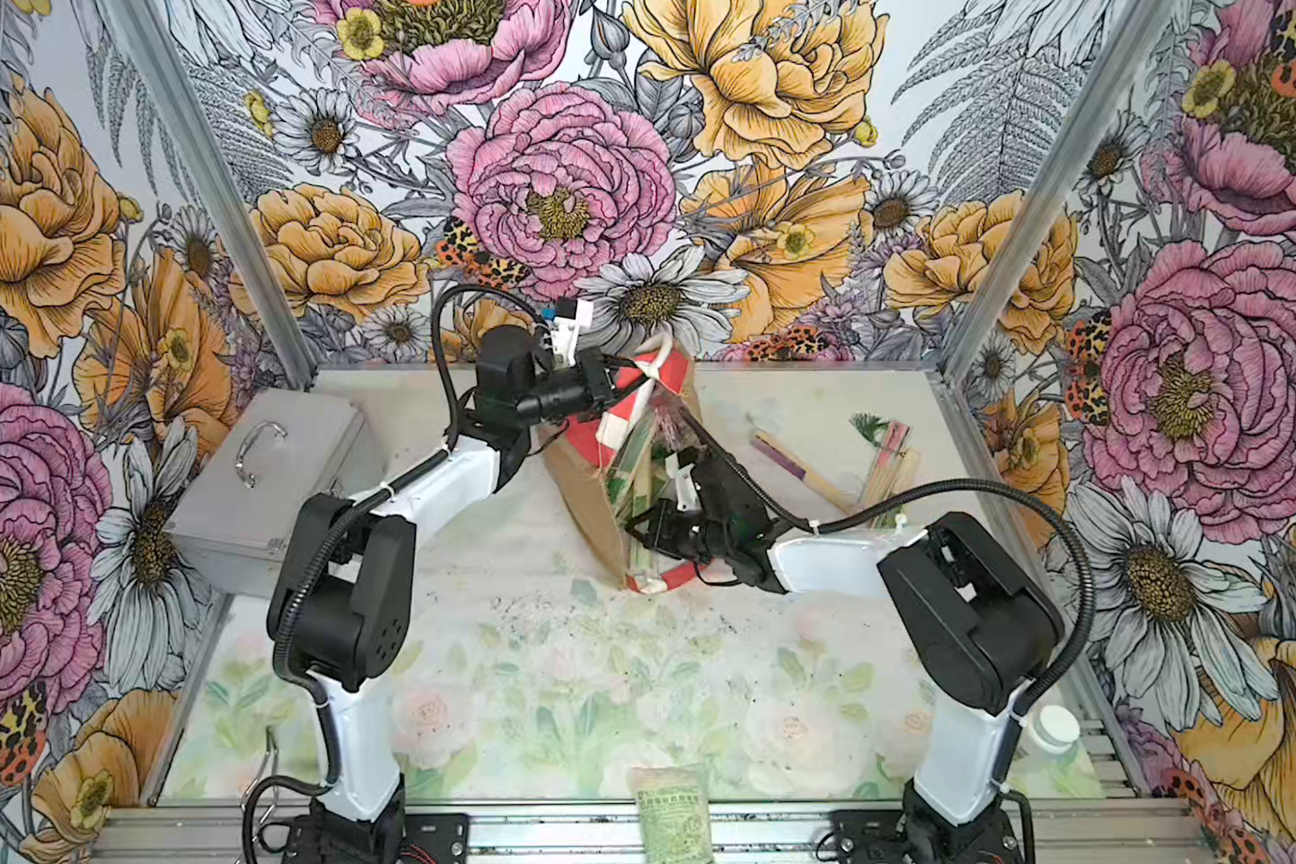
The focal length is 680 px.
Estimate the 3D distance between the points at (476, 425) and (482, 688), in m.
0.360
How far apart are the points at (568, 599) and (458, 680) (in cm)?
17.8
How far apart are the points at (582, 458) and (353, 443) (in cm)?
34.8
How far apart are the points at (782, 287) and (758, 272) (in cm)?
5.2
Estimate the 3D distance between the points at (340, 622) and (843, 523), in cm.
44.8
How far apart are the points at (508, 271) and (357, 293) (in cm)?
26.3
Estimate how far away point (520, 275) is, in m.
1.125
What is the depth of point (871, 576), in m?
0.585
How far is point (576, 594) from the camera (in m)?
0.953
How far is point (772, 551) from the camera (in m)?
0.706
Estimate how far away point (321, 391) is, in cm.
120.9
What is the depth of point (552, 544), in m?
1.004
